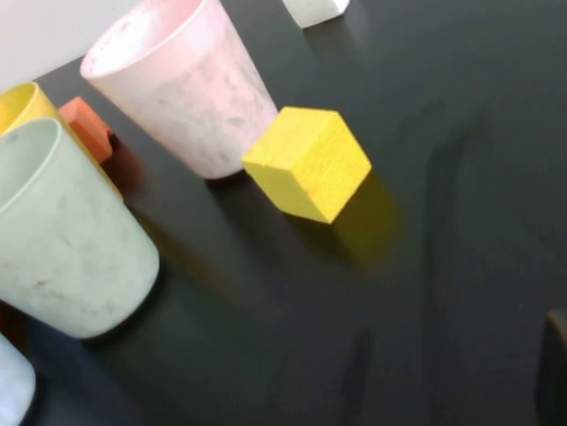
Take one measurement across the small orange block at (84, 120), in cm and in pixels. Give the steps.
Actual size ≈ 5.0 cm
Edge pixels: (69, 101), (111, 155)
Apparent size = √((111 − 69)² + (155 − 101)²) = 68 px
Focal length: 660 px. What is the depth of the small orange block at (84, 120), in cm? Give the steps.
Depth = focal length × actual size / apparent size = 660 × 5.0 / 68 = 48.5 cm
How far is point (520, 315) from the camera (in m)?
0.22
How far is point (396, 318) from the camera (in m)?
0.24
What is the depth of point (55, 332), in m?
0.34
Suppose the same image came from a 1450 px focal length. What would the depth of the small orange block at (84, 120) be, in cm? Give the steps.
Depth = focal length × actual size / apparent size = 1450 × 5.0 / 68 = 106.6 cm
